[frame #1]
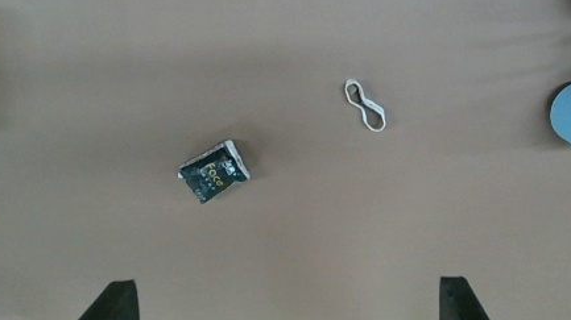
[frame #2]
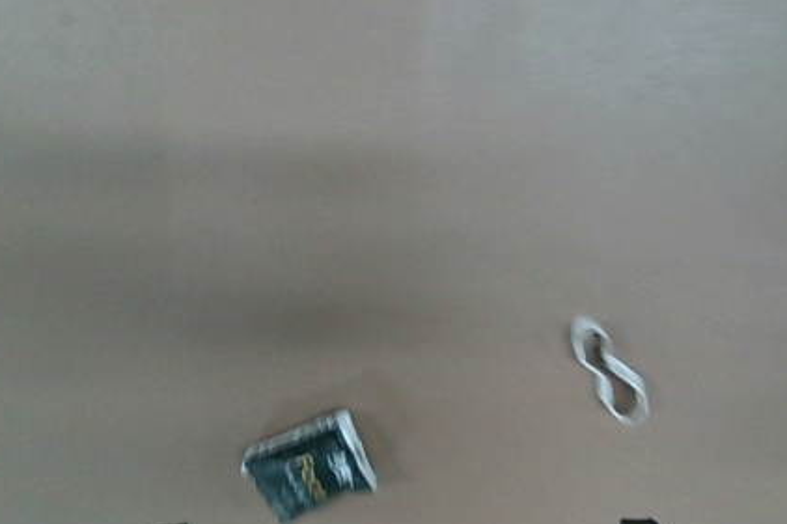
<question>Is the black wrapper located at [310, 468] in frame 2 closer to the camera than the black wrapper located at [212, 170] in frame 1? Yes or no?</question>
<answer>Yes</answer>
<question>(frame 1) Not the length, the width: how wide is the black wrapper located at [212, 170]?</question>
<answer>5.3 centimeters</answer>
